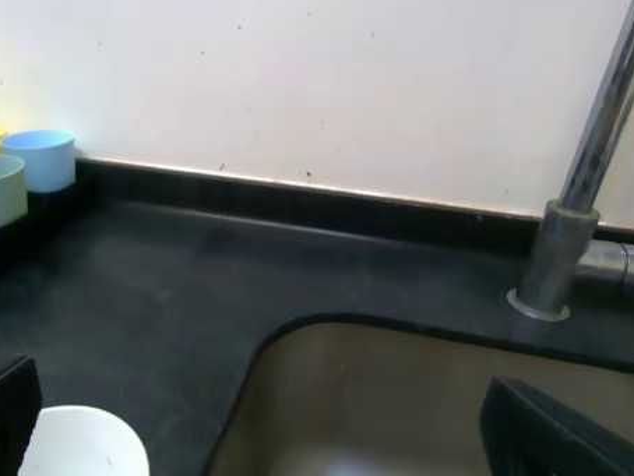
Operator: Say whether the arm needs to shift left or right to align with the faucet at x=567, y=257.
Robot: From what I can see, right.
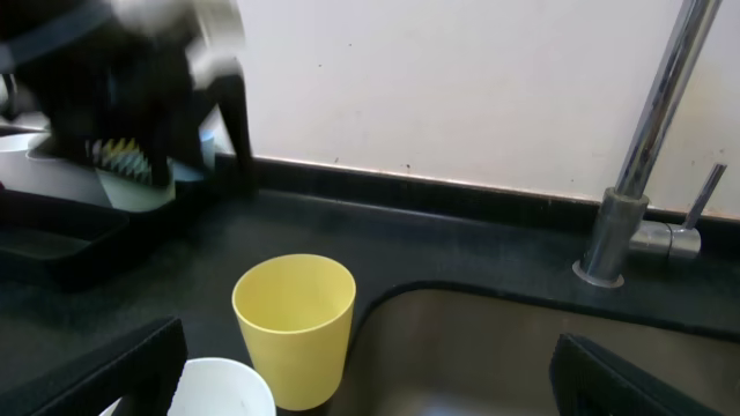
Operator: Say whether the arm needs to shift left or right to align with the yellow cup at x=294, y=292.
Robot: From what I can see, left.
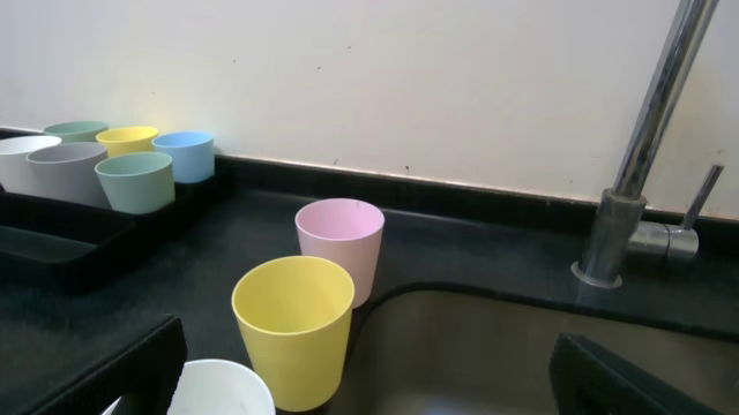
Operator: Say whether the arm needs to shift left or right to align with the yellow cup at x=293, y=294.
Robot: From what I can see, left.
